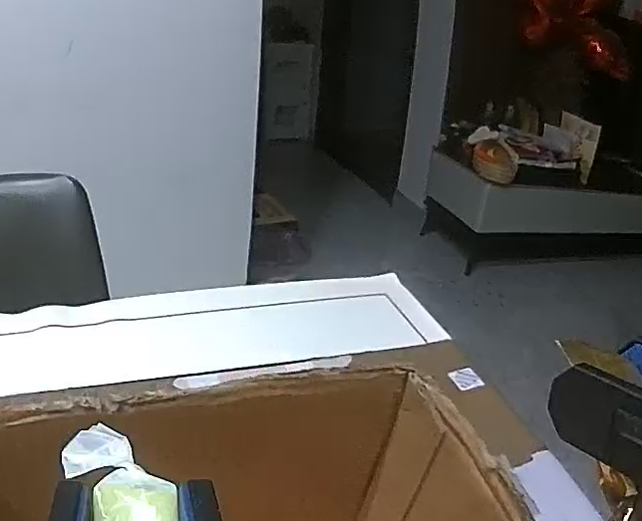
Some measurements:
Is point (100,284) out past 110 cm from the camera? No
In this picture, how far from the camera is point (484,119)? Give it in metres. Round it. 2.47 m, roughly.
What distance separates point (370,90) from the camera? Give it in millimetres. I'd estimate 3101 mm.
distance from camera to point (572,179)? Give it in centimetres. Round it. Roughly 245 cm from the viewpoint.
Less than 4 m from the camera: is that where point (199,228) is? Yes
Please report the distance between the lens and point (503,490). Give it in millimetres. 230 mm or so.
